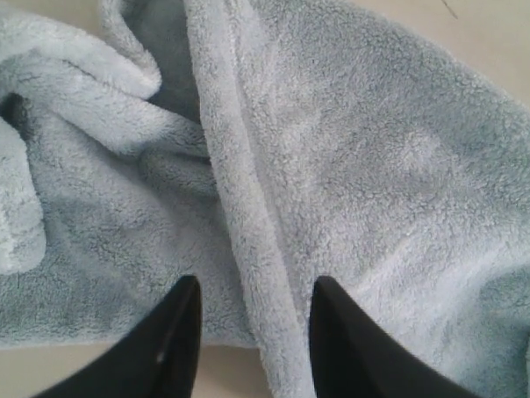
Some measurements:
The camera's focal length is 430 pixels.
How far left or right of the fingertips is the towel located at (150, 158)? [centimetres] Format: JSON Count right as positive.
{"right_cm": -5.3}
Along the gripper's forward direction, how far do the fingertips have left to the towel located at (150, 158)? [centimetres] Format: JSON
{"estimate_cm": 10.6}
